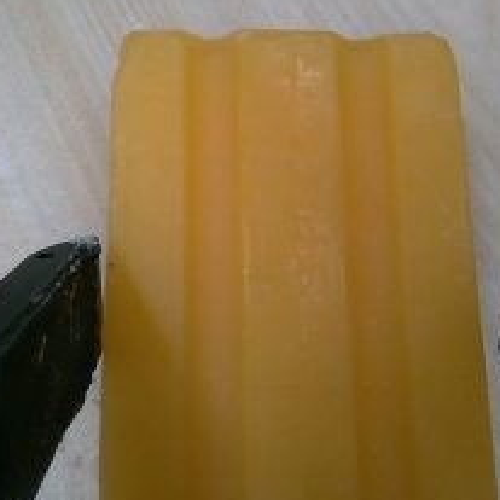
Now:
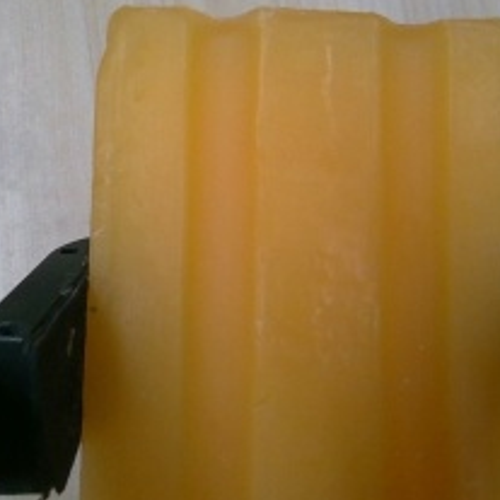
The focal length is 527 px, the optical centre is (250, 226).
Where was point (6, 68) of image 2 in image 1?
out of view
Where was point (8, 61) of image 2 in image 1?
out of view
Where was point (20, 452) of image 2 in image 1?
on the gripper
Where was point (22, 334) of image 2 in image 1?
on the gripper
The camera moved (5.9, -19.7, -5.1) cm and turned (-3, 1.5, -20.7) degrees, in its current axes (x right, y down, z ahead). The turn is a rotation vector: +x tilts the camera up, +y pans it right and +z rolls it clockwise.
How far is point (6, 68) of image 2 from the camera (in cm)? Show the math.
Same point in image 1: out of view, so can't triangulate
Depth ≈ 20.2 cm
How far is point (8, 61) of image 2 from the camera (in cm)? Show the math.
Same point in image 1: out of view, so can't triangulate
Depth ≈ 20.3 cm
